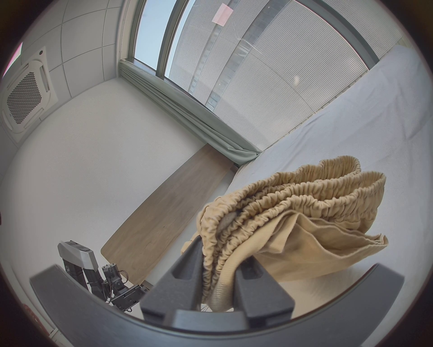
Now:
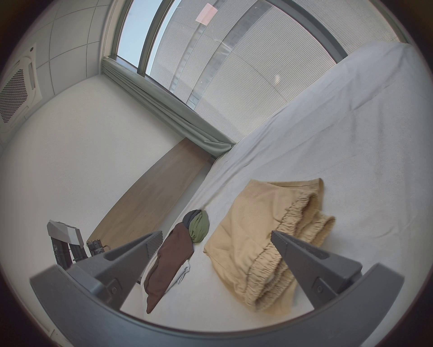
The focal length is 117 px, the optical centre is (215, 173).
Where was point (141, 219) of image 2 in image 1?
[159, 230]
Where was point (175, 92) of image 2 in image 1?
[194, 94]
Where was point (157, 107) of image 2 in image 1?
[178, 111]
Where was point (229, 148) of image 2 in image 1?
[254, 157]
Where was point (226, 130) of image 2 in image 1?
[250, 137]
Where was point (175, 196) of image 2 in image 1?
[196, 207]
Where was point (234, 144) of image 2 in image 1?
[259, 152]
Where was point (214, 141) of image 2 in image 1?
[238, 149]
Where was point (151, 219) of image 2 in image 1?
[170, 230]
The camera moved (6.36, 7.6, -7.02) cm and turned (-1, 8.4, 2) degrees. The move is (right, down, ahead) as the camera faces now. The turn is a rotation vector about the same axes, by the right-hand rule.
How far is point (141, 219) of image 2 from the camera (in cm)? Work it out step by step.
Same point in image 1: (159, 230)
Lens distortion: too large to triangulate
Estimated depth ≈ 79.6 cm
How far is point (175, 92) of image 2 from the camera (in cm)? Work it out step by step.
Same point in image 1: (194, 94)
Lens distortion: too large to triangulate
Estimated depth ≈ 118.9 cm
